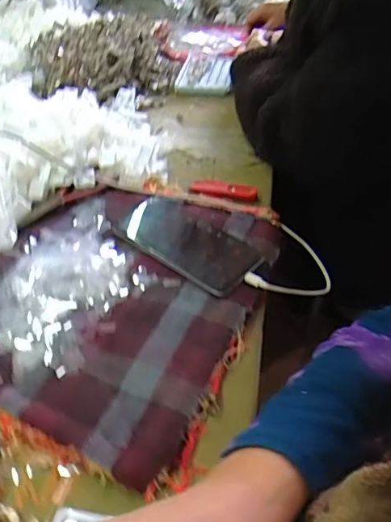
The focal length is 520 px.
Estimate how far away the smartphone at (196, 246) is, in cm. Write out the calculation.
Edges: (133, 209), (244, 277)
Physical size across the line of sight ≈ 14.1 cm
Size in pixels = √((244 - 133)² + (277 - 209)²) = 130 px
Distance = focal length × physical size / size in pixels = 520 × 14.1 / 130 = 56.4 cm
